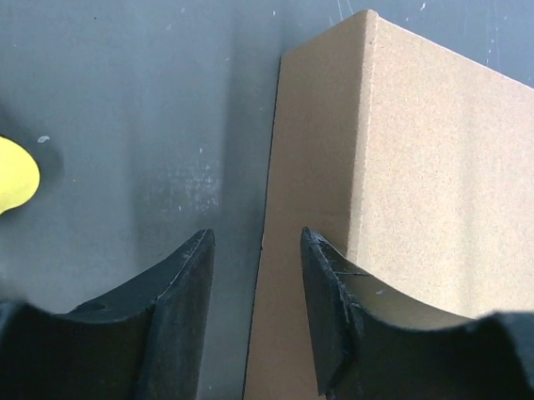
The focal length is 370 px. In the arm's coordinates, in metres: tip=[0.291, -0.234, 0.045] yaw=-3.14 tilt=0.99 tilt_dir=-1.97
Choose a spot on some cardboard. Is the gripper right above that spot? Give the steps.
Cardboard: at (412, 151)
Going straight down, the gripper lands at: (222, 232)
Gap right in the picture ≈ 0.051 m
Gap up in the picture ≈ 0.035 m
Picture right, in the arm's axes = (cos(yaw), sin(yaw)) = (cos(-3.14), sin(-3.14)) = (-1.000, -0.002)
Picture up, in the arm's axes = (-sin(yaw), cos(yaw)) = (0.002, -1.000)
Move = gap right × picture right + gap up × picture up = 0.051 × (-1.000, -0.002) + 0.035 × (0.002, -1.000) = (-0.051, -0.035) m
Goal = tip + move = (0.291, -0.234) + (-0.051, -0.035) = (0.240, -0.269) m
Distance to move = √((-0.051)² + (-0.035)²) = 0.062 m
Lined up (within 0.02 m)? 0.062 ≥ 0.02, so no
